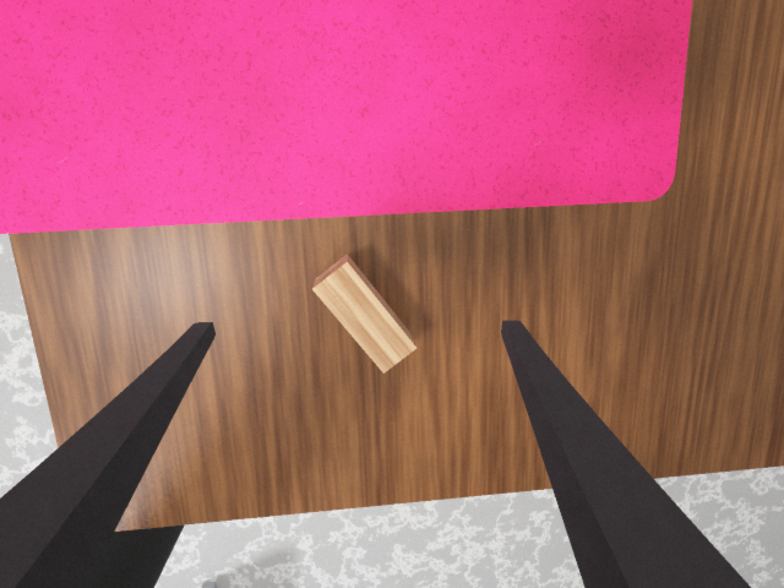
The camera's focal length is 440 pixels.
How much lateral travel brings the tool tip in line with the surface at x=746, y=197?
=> Roughly 9 inches right.
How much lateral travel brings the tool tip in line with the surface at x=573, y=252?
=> Roughly 5 inches right.
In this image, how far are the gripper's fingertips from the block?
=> Roughly 4 inches.
